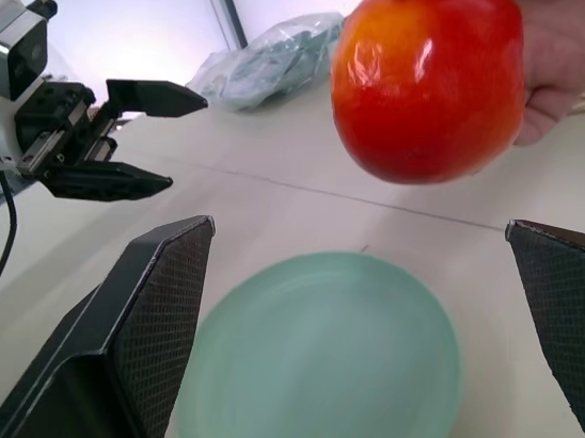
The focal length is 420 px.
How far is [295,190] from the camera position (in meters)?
0.49

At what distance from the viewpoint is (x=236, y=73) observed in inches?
25.39

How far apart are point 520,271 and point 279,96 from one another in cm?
67.9

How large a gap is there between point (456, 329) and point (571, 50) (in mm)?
204

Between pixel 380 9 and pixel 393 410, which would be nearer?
pixel 380 9

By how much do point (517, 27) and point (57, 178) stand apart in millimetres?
276

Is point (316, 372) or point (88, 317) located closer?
point (88, 317)

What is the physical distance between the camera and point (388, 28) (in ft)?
0.43

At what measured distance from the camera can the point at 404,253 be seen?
0.37 metres

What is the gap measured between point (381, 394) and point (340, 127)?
193 millimetres

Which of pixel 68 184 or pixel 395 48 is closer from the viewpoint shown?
pixel 395 48

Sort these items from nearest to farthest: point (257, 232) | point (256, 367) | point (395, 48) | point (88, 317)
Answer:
point (88, 317)
point (395, 48)
point (256, 367)
point (257, 232)

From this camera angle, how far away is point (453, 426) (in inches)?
9.65

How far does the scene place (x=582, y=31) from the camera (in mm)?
149

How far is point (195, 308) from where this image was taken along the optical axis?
9.0 cm

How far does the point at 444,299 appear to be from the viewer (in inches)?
12.63

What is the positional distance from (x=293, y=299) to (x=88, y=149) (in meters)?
0.19

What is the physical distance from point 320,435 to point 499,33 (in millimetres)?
241

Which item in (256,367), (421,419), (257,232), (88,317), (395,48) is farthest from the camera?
(257,232)

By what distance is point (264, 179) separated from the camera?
1.731ft

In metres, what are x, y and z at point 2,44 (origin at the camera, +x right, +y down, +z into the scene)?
(-0.152, -0.092, 0.218)

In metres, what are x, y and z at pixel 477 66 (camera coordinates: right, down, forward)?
(0.057, -0.047, 0.126)

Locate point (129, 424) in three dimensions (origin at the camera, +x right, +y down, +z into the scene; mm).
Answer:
(-24, 31, 64)
